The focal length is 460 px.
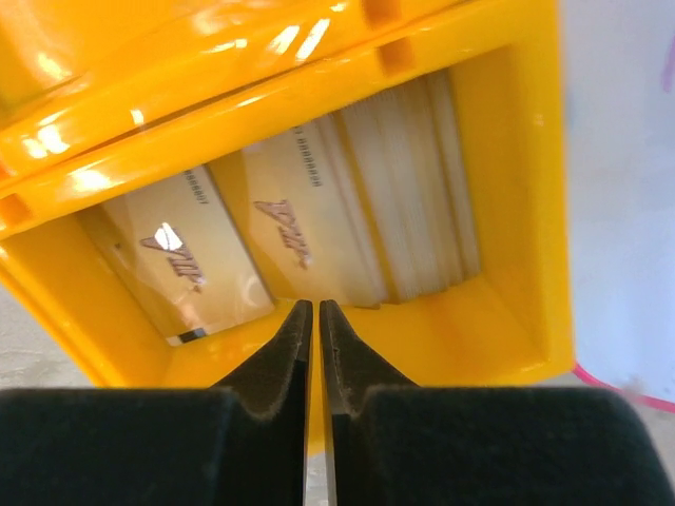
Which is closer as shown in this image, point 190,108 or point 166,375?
point 190,108

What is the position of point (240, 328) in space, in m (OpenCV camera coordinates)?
(-0.045, 0.035, 0.210)

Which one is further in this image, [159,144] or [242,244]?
[242,244]

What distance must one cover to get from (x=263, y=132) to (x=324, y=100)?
0.046ft

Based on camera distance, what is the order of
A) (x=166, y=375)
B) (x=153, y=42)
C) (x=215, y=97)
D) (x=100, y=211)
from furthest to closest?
(x=166, y=375)
(x=100, y=211)
(x=153, y=42)
(x=215, y=97)

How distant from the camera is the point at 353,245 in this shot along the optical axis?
0.559 feet

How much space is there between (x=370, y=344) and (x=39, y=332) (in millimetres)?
155

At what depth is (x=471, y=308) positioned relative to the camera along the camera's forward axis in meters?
0.17

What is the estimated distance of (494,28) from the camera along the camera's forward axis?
92 mm

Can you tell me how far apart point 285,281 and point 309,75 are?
0.386 ft

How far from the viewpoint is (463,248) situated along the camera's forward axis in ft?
0.56

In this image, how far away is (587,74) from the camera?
5.44 inches

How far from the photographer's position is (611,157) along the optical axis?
0.488 ft

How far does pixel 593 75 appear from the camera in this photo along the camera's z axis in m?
0.14

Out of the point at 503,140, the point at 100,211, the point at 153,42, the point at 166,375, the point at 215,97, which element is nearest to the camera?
the point at 215,97

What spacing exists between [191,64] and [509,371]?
0.13 m

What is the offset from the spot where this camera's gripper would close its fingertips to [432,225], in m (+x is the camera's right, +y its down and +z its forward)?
(0.041, -0.028, 0.015)

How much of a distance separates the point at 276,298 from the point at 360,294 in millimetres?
42

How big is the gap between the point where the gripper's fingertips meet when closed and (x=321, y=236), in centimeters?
3.3

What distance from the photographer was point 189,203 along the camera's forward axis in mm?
178

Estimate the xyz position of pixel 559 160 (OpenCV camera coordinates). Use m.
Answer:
(0.052, -0.022, 0.110)

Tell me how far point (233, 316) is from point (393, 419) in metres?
0.18

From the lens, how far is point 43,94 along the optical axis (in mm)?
154

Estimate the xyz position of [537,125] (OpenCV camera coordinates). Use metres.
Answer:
(0.045, -0.028, 0.104)

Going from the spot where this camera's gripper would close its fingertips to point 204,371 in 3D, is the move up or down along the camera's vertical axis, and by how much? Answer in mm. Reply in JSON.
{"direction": "down", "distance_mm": 34}

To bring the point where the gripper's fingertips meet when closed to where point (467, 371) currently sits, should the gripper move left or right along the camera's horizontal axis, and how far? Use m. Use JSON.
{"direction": "right", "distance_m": 0.051}

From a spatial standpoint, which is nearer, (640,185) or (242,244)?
(640,185)
